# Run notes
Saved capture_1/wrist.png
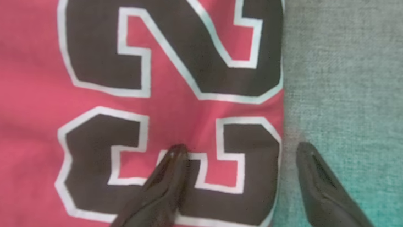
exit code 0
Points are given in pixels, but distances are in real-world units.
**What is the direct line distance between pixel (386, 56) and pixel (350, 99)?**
about 0.021 m

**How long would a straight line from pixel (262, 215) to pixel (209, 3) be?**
about 0.072 m

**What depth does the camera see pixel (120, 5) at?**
about 0.093 m

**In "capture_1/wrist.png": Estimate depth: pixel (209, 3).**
about 0.090 m

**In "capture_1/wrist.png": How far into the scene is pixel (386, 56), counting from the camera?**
about 0.094 m

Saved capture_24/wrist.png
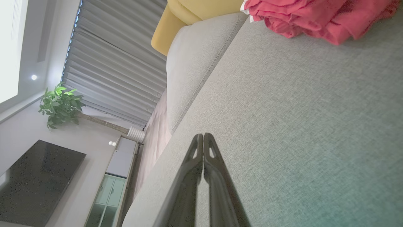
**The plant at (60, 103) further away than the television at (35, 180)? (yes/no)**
yes

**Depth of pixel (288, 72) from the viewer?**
about 0.171 m

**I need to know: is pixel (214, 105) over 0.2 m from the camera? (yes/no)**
yes

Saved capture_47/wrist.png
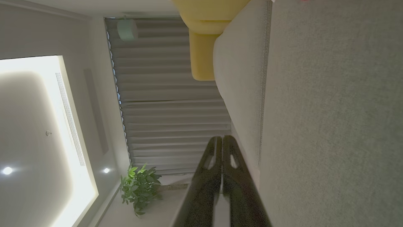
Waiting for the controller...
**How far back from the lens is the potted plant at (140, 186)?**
about 3.578 m

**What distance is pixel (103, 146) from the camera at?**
about 3.698 m

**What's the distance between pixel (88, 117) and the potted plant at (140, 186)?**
about 1.393 m

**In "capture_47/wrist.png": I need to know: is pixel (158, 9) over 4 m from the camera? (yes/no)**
no

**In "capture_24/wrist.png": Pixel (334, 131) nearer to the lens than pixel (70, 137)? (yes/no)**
yes

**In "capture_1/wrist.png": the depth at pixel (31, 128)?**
about 0.108 m

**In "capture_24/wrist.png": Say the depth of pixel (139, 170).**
about 2.545 m

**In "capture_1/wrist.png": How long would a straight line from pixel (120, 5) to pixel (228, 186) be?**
about 0.070 m

